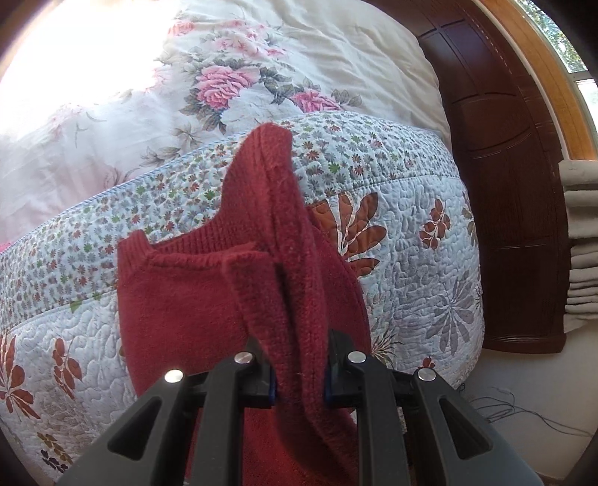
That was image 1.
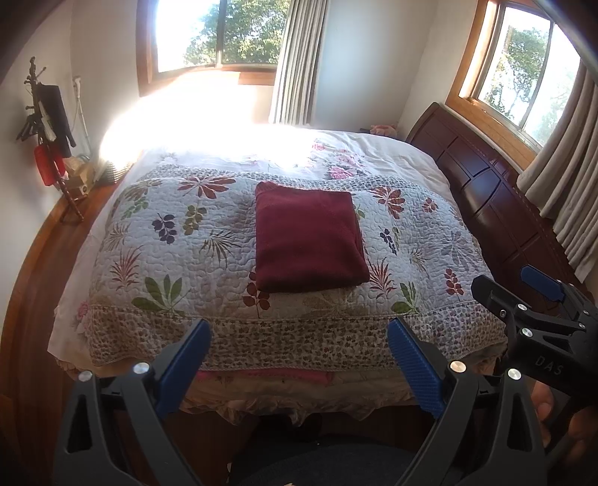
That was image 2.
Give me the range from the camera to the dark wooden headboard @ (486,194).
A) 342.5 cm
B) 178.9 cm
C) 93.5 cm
C
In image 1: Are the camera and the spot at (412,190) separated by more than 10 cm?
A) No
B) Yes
B
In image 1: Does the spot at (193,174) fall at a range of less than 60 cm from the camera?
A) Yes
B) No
A
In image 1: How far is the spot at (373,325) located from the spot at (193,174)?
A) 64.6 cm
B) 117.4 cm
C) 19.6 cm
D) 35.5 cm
D
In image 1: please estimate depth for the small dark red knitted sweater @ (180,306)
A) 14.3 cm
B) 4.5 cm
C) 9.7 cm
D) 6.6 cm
A
